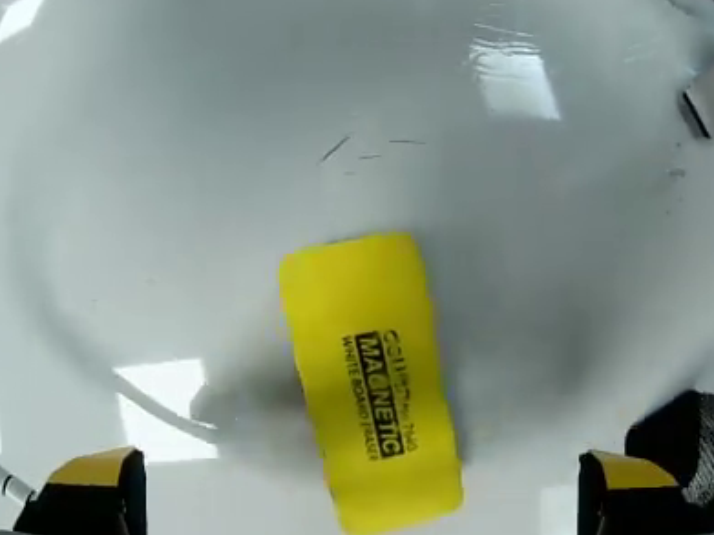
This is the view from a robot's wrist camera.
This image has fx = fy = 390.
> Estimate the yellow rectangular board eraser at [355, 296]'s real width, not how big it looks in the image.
Something like 5 cm.
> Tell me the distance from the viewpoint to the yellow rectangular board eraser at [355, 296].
Maybe 13 cm.
